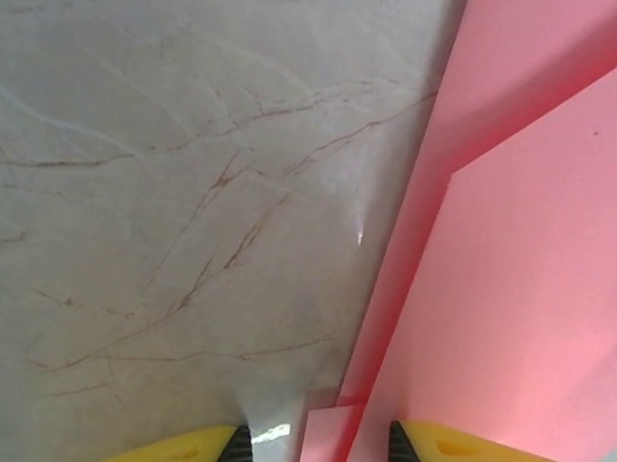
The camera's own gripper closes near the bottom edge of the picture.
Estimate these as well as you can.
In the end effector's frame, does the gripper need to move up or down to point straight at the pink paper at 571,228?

up

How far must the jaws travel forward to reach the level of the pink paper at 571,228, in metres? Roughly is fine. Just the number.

0.02

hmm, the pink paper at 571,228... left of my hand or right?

right

